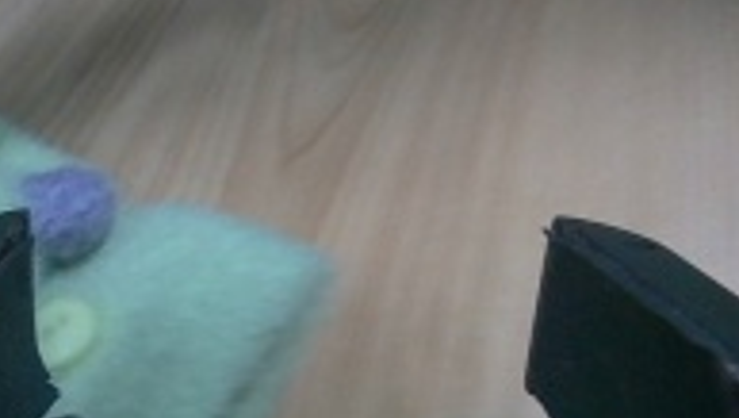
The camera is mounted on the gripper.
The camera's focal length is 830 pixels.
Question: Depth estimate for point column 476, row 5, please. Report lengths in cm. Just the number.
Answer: 21.9

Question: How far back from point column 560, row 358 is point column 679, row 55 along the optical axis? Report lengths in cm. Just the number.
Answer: 10.6

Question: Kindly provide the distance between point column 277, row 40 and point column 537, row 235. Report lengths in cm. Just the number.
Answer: 8.3

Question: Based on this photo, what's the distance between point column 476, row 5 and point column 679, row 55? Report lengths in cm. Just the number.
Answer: 4.8

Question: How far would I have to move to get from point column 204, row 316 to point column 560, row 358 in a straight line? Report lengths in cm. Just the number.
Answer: 5.8

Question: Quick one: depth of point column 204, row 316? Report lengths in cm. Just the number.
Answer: 13.2

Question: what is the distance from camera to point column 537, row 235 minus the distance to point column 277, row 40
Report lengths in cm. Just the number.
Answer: -4.0

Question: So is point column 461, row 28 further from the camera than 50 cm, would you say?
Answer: no

